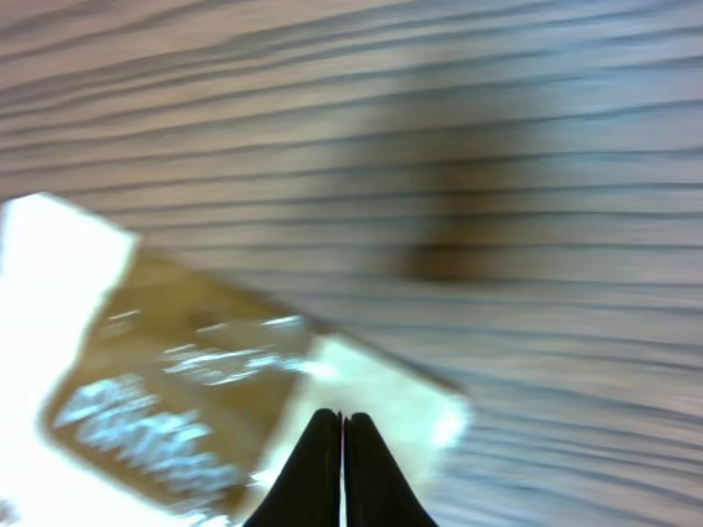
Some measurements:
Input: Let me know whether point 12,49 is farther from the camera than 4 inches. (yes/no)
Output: yes
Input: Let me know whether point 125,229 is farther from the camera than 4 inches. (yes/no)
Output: yes
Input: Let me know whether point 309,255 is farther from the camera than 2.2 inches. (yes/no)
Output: yes
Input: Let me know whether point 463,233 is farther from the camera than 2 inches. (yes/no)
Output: yes
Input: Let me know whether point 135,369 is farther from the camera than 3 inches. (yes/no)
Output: yes
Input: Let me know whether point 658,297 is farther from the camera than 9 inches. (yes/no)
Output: no
